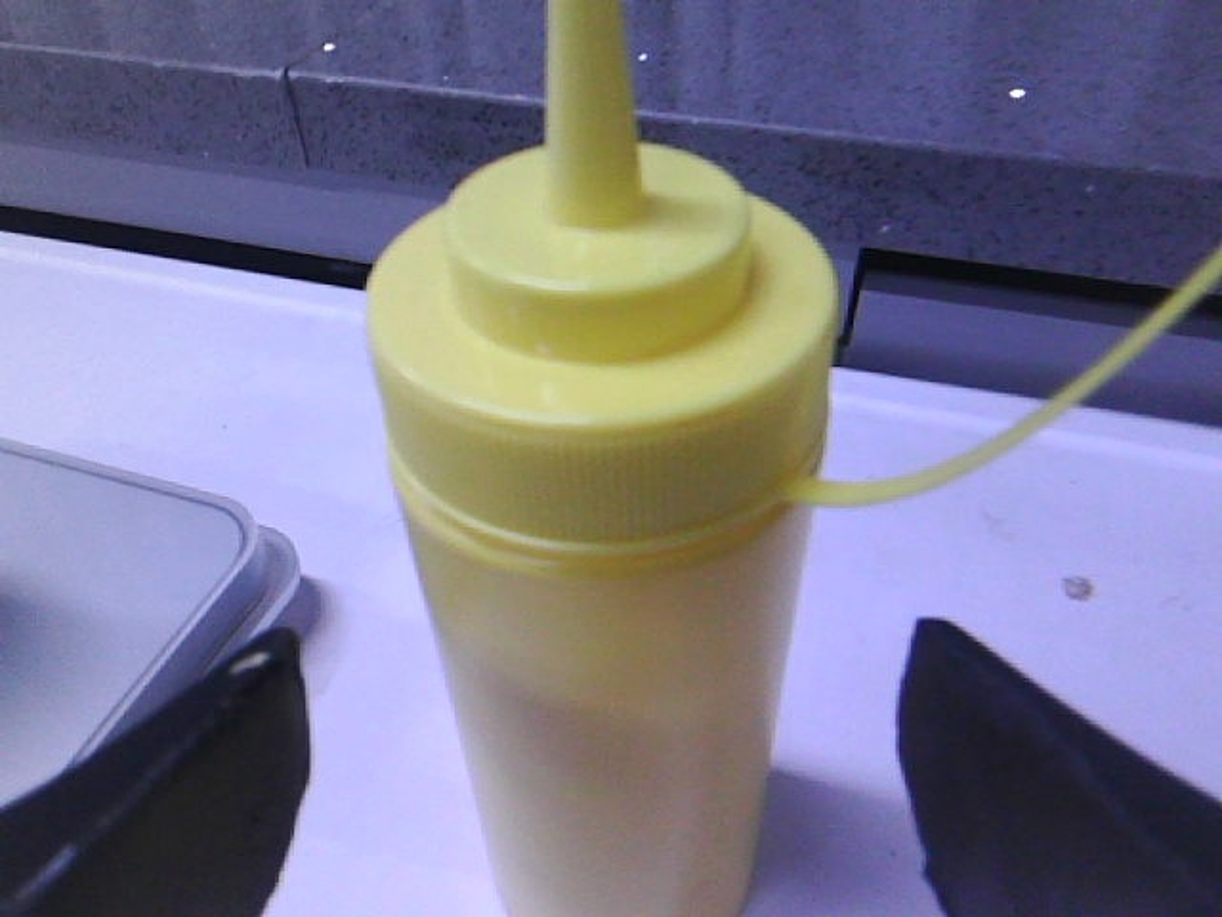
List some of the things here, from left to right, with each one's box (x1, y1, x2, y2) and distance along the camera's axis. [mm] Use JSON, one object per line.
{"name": "gray metal tray", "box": [0, 439, 300, 804], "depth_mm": 256}
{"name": "yellow squeeze bottle", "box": [369, 0, 1132, 917], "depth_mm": 111}

